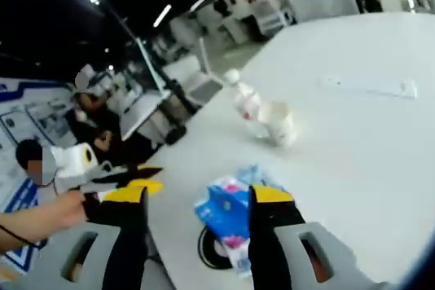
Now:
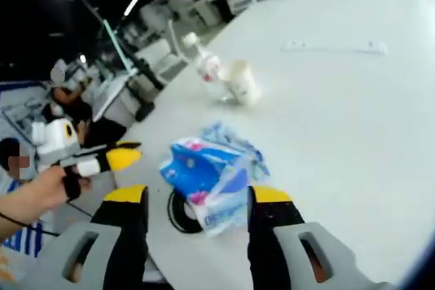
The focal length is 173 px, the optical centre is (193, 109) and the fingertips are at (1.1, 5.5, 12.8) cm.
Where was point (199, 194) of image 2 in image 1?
[235, 239]
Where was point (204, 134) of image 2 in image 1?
[239, 174]
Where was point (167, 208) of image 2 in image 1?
[197, 244]
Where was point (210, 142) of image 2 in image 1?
[246, 185]
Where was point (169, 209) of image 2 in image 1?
[199, 246]
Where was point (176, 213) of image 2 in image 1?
[206, 251]
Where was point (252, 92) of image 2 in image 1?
[289, 135]
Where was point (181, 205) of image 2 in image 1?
[212, 243]
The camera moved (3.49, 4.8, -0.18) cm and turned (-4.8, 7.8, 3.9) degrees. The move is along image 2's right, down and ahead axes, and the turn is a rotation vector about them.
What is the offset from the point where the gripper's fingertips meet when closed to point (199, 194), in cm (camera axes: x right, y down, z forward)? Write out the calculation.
Same point in image 1: (235, 239)
Lens distortion: too large to triangulate
Depth by eye ≈ 21.4 cm
Right of the camera ≈ 0.9 cm
Down from the camera ≈ 11.5 cm
Offset = (right, down, depth) - fingertips = (0.9, 11.5, 21.4) - (1.1, 5.5, 12.8) = (-0.2, 6.0, 8.6) cm
Between the fingers? no
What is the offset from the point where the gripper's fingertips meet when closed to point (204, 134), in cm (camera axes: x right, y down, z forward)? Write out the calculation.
Same point in image 1: (239, 174)
Lens distortion: too large to triangulate
Depth by eye ≈ 33.8 cm
Right of the camera = (x - centre x) * depth / focal length = (204 - 193) * 33.8 / 173 = 2.1 cm
Down from the camera = (y - centre y) * depth / focal length = (134 - 109) * 33.8 / 173 = 4.9 cm
Offset = (right, down, depth) - fingertips = (2.1, 4.9, 33.8) - (1.1, 5.5, 12.8) = (1.0, -0.6, 21.0) cm
Between the fingers? no
